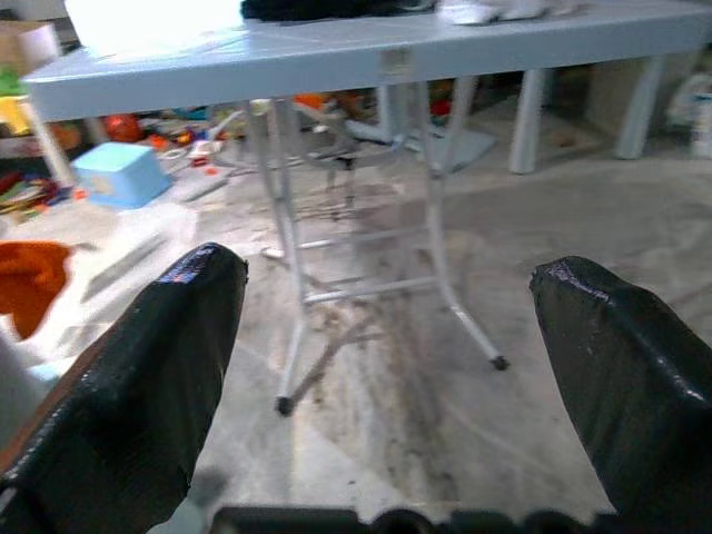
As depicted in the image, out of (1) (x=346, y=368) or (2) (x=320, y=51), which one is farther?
(1) (x=346, y=368)

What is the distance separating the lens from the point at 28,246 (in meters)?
0.48

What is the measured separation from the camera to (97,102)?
488mm

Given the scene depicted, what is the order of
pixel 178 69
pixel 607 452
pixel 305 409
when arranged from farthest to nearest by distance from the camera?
1. pixel 305 409
2. pixel 178 69
3. pixel 607 452

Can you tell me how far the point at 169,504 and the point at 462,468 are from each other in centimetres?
91.9

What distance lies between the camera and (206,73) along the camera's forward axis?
485 mm

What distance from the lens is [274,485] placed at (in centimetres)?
88.8

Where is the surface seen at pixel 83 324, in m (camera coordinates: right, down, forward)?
(-0.776, 0.176, 1.300)

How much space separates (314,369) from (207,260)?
1041 millimetres

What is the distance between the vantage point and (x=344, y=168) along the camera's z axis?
102.4cm

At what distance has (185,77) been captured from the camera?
0.48m

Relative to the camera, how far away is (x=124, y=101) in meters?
0.49

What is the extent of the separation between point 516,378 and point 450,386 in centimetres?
15.3

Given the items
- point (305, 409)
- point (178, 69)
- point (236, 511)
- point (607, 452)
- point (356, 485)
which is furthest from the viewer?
point (305, 409)

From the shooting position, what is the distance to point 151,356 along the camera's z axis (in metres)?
0.06

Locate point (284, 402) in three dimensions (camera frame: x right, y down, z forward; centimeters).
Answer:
(-15.3, 30.8, 100.2)

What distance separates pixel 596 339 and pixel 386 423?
951 millimetres

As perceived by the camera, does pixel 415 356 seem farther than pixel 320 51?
Yes

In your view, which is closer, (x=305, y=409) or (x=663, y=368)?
(x=663, y=368)

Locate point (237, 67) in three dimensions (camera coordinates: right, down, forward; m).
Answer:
(-0.125, -0.212, 0.486)

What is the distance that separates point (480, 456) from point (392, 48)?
0.77 meters

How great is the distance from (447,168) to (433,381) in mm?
484

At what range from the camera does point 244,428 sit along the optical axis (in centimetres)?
98.9
